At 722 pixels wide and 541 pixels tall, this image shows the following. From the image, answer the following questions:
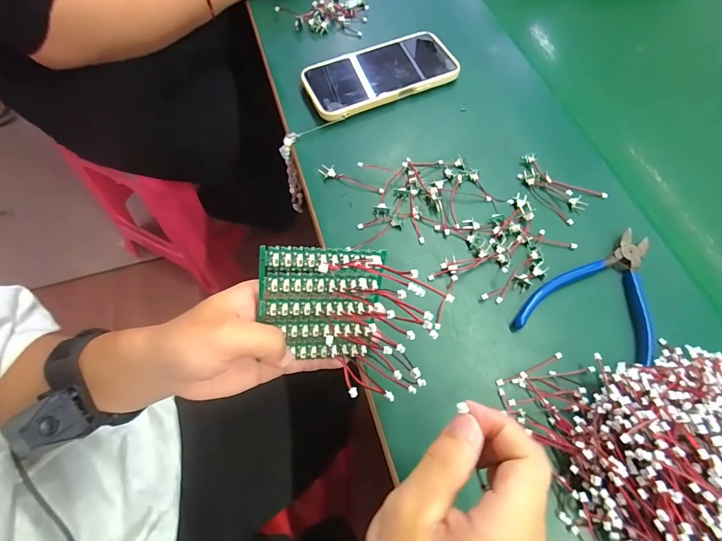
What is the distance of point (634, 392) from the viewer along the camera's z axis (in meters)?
0.261

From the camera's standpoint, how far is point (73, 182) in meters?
1.502

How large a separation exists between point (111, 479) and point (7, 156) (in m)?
1.614

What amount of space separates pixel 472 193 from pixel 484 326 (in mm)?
136

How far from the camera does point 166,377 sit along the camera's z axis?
0.808 ft

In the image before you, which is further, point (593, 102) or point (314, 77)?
point (593, 102)

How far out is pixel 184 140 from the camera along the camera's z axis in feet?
1.905

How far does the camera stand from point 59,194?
1509 mm

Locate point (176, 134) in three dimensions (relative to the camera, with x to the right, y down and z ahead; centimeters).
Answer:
(-27.9, -20.5, 57.1)

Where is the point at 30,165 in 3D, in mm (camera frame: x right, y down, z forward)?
(-1261, -401, 1443)

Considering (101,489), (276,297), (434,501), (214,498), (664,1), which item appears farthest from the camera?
(664,1)

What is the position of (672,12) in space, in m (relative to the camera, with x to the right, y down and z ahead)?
(0.599, -0.495, 0.727)

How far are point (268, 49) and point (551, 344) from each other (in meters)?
0.468

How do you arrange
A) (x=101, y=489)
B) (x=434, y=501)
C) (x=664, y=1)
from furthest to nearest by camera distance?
1. (x=664, y=1)
2. (x=101, y=489)
3. (x=434, y=501)

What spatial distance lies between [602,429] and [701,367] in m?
0.087

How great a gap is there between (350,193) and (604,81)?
81.8 cm

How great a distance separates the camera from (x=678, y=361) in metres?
0.276

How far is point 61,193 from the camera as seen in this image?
150.8cm

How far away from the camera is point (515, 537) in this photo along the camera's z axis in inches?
5.92

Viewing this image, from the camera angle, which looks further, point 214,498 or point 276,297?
point 214,498

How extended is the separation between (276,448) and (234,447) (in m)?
0.052

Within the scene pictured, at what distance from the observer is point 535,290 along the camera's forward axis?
324 millimetres

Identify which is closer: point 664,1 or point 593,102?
point 664,1
